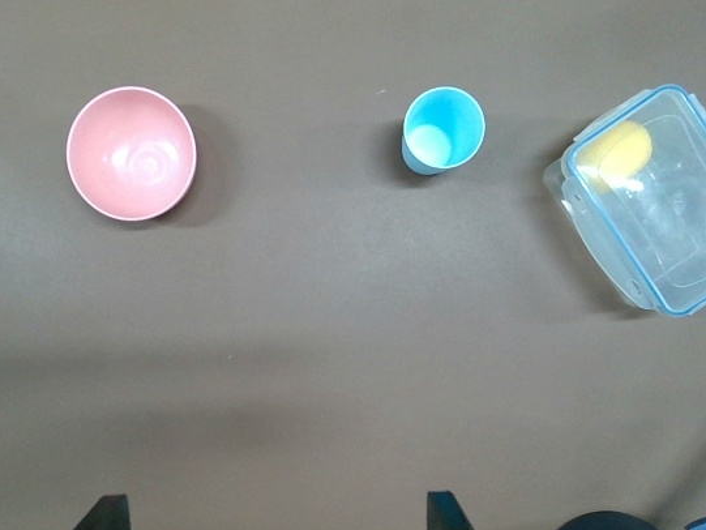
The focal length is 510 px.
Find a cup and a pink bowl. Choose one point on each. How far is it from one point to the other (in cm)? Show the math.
Cup: at (445, 118), depth ≈ 53.2 cm
Pink bowl: at (132, 153), depth ≈ 55.5 cm
Difference in the image plane ≈ 34.1 cm
Depth difference = 55.5 − 53.2 = 2.3 cm
Distance = √(difference in the image plane² + depth difference²) = √(34.1² + 2.3²) = 34.2 cm
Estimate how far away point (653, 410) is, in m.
0.572
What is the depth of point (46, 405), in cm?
58.8
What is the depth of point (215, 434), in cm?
58.5
